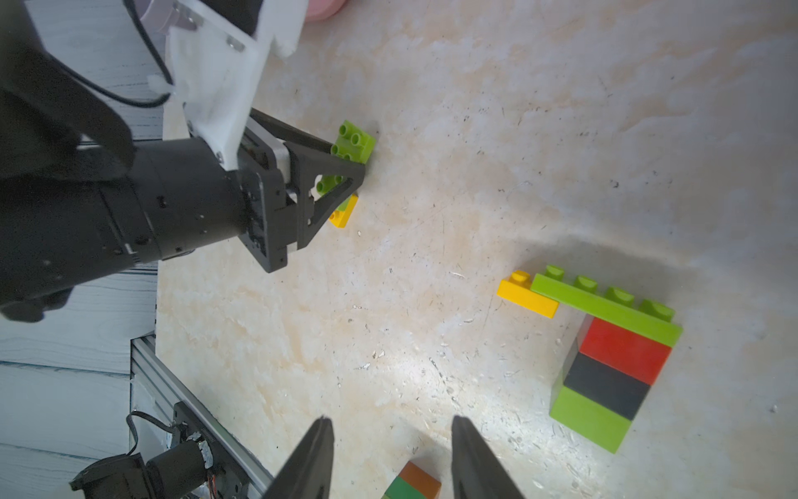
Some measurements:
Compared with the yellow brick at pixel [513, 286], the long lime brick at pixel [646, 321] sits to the right in the photo.
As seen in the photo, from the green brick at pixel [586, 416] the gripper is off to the left.
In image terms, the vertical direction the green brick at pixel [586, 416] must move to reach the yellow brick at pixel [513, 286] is up.
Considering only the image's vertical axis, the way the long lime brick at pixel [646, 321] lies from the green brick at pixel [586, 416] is up.
